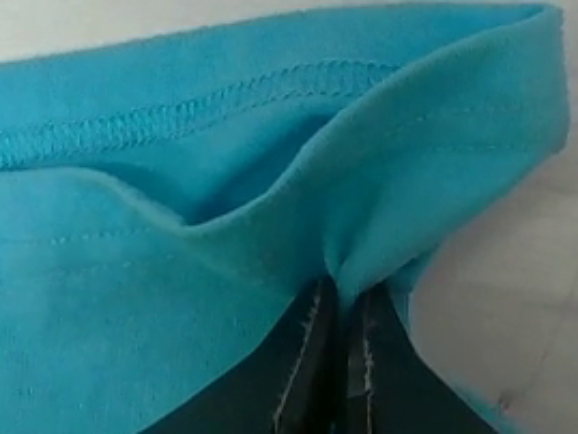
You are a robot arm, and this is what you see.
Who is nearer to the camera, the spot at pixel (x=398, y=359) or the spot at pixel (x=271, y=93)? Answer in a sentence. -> From the camera's viewpoint, the closer of the spot at pixel (x=398, y=359) and the spot at pixel (x=271, y=93) is the spot at pixel (x=398, y=359).
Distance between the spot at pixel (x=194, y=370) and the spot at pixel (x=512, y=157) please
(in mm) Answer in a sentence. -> The distance separating the spot at pixel (x=194, y=370) and the spot at pixel (x=512, y=157) is roughly 67 mm.
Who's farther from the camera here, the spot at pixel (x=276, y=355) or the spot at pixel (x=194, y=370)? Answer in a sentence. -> Comparing the spot at pixel (x=276, y=355) with the spot at pixel (x=194, y=370), the object at greater depth is the spot at pixel (x=194, y=370).
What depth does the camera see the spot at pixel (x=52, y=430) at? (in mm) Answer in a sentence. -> The spot at pixel (x=52, y=430) lies at roughly 160 mm from the camera.
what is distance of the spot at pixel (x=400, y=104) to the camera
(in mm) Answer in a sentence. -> From where the picture was taken, the spot at pixel (x=400, y=104) is about 131 mm away.
